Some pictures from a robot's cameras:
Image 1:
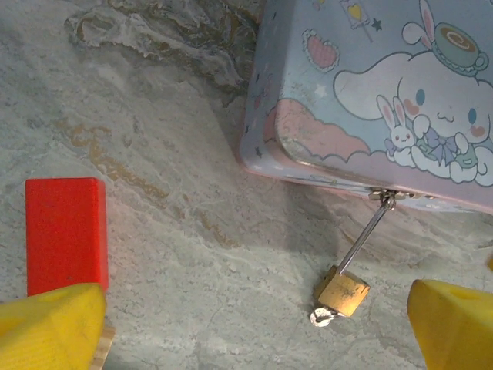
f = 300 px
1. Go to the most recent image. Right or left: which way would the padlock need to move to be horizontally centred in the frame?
left
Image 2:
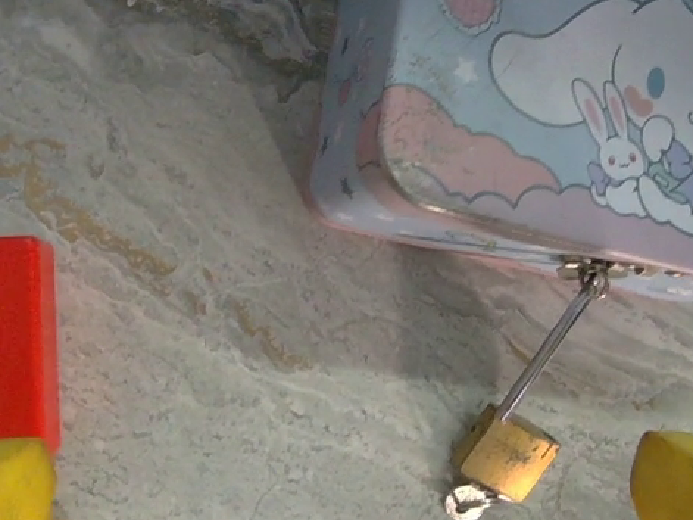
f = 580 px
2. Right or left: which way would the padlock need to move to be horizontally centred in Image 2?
left
